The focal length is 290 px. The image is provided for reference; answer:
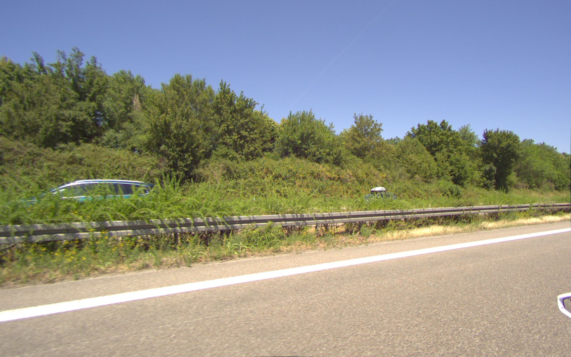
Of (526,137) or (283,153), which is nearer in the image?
(283,153)

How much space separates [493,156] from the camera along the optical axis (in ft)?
188

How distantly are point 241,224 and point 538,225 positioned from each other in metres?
11.6

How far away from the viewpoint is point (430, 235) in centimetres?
902

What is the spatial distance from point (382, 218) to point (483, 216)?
5.96 meters

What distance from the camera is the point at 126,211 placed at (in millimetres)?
5944

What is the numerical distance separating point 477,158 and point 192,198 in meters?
65.9

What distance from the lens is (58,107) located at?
2573 centimetres

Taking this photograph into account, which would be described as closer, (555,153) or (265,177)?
(265,177)

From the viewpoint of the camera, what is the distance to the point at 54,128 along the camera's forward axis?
25229 millimetres

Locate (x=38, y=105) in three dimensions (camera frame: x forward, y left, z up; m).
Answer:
(24.26, 20.63, 5.96)

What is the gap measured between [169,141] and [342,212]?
22245 mm

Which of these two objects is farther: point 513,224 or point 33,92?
point 33,92

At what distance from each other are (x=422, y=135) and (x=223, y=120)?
129 ft

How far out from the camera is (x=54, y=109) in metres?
25.0

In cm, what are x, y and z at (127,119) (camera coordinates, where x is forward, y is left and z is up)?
(2823, 1548, 570)

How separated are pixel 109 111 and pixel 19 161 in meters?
8.98

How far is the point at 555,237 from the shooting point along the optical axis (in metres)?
8.82

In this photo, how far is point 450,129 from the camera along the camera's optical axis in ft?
190

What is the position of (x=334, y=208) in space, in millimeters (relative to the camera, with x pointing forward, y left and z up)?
(8439, -1343, -786)

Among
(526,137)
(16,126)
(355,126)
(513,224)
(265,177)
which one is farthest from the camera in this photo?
(526,137)

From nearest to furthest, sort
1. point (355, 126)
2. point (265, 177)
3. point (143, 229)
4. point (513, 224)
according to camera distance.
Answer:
1. point (143, 229)
2. point (513, 224)
3. point (265, 177)
4. point (355, 126)

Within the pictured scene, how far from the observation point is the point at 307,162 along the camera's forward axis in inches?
1515
